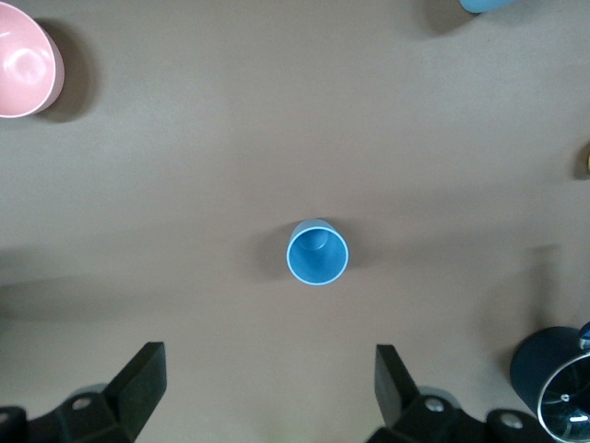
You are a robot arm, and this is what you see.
Would the gripper still be short of the sky-blue cup at x=318, y=249 after advancing 30 inches in the direction it points? Yes or no? No.
If I wanted my jaws lined up with the sky-blue cup at x=318, y=249, how far would I slide sideways? No need to be exact. Estimate: 2 inches right.
